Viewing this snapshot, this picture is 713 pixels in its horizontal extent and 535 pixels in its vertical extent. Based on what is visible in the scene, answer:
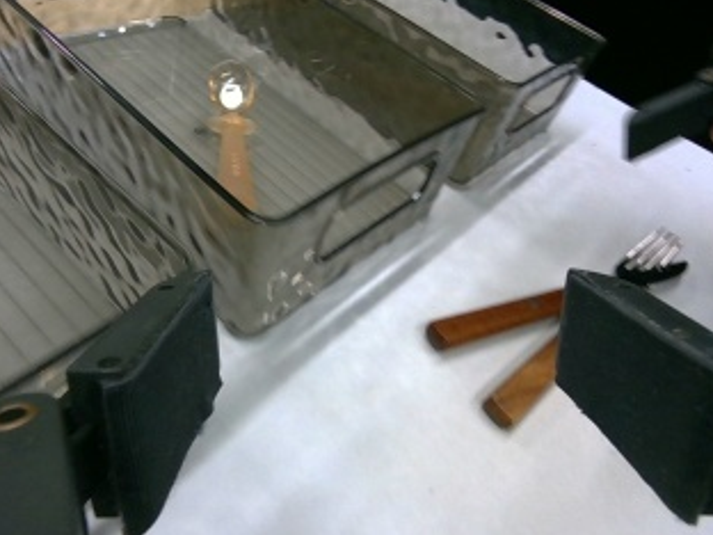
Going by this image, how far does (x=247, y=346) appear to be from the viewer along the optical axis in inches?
8.57

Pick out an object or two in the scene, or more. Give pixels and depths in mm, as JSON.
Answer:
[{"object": "wooden spoon", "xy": [231, 140], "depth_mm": 287}]

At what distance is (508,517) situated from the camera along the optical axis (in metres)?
0.198

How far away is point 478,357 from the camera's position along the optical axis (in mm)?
246

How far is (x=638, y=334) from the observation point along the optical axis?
79mm

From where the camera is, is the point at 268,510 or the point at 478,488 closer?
the point at 268,510

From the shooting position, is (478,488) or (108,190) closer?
(108,190)

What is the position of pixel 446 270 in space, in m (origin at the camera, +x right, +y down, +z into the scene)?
(0.051, 0.002, 0.280)

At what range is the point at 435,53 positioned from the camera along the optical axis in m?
0.290

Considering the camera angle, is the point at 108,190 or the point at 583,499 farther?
the point at 583,499

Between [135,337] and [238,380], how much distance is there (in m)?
0.139

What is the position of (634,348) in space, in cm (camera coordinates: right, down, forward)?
(4.5, 1.3, 8.0)

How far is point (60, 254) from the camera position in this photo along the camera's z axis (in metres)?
0.220

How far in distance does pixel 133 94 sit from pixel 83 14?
0.079m

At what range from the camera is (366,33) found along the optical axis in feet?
0.915

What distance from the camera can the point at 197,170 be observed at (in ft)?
0.559

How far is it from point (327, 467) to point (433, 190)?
6.09 inches
